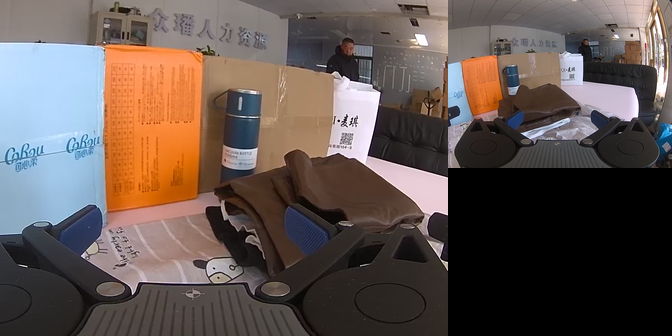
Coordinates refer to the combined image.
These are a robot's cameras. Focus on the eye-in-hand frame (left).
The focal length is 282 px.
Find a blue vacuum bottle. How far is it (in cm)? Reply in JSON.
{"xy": [240, 133], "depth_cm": 49.1}
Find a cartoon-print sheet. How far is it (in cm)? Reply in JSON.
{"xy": [178, 241], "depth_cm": 39.5}
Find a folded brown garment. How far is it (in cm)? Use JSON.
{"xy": [336, 192], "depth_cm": 33.7}
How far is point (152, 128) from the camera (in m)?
0.480
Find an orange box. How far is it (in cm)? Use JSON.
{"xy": [151, 128], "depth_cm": 48.0}
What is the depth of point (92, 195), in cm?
38.7
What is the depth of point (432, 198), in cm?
51.4
